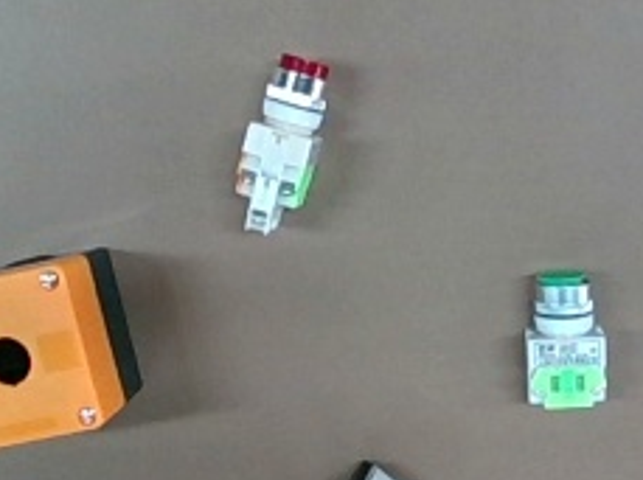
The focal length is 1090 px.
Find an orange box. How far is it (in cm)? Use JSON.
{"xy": [29, 338], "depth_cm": 48.4}
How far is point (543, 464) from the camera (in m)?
0.561
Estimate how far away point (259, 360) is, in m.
0.554
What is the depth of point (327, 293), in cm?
54.7
